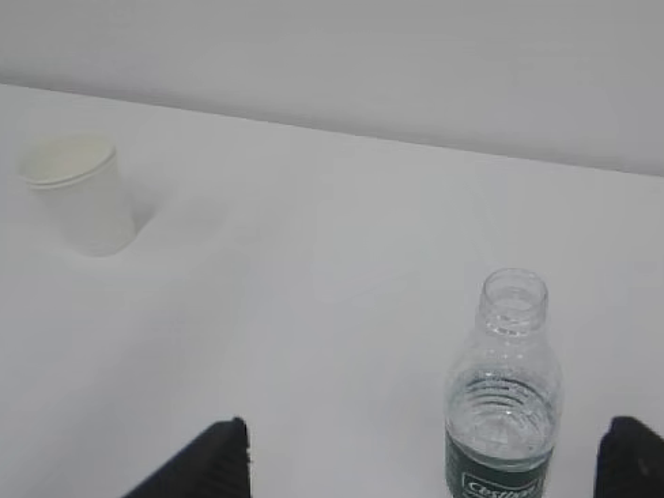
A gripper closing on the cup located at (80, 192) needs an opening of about 63 mm.
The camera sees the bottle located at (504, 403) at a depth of 317 mm.
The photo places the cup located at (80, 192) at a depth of 522 mm.
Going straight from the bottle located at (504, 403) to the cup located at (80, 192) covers 390 mm.
